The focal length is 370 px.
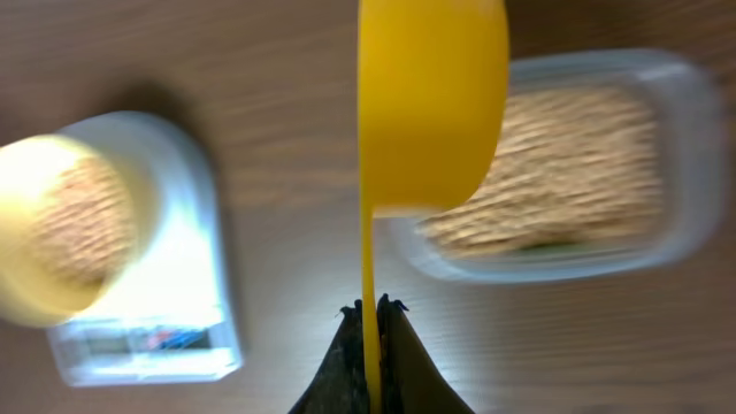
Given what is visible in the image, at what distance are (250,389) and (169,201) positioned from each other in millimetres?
177

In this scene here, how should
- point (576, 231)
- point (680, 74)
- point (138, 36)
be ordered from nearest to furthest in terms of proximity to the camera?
point (680, 74) < point (576, 231) < point (138, 36)

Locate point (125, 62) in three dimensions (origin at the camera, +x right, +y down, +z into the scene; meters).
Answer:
(-0.204, -0.122, 0.316)

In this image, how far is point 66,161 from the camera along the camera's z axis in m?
0.252

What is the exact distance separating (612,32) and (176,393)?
45.7 centimetres

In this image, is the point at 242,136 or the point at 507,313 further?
the point at 242,136

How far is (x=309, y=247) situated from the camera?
304 mm

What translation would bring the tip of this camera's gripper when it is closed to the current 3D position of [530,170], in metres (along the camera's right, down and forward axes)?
(0.097, -0.055, 0.122)

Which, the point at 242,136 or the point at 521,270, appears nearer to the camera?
the point at 521,270

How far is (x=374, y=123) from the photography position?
82mm

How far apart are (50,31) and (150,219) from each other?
221 millimetres

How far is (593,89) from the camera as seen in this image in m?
0.213

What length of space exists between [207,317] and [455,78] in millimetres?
289

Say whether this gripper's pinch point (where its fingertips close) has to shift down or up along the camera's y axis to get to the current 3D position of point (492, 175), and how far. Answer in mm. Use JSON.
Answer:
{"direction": "up", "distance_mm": 52}

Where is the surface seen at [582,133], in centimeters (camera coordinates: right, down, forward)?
(12.8, -4.2, 21.7)

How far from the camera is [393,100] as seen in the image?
0.083 meters

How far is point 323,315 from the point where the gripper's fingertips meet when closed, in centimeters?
22.2

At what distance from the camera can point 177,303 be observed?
11.97 inches

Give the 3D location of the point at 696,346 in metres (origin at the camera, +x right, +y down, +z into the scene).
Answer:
(0.234, 0.100, 0.261)

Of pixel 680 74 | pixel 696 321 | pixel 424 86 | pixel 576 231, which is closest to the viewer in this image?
pixel 424 86

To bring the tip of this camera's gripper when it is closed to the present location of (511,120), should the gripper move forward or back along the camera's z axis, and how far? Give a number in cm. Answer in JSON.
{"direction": "forward", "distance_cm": 12.0}

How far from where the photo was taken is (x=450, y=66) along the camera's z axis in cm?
8.6

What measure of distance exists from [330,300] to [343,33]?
210 mm

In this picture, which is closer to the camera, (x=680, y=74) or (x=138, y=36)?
(x=680, y=74)

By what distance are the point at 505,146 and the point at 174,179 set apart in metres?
0.232

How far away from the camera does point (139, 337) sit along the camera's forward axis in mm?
318

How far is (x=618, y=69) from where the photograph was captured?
0.190 metres
